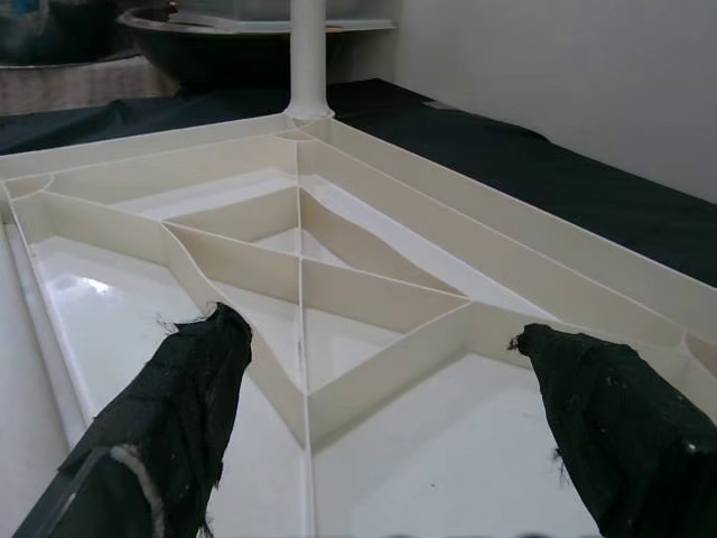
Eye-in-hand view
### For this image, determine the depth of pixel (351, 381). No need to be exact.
Close to 8 in.

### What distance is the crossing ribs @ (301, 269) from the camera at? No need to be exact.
Roughly 10 in.

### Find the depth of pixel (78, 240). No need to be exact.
That's 12 in.

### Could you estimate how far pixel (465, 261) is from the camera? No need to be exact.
Maybe 12 in.

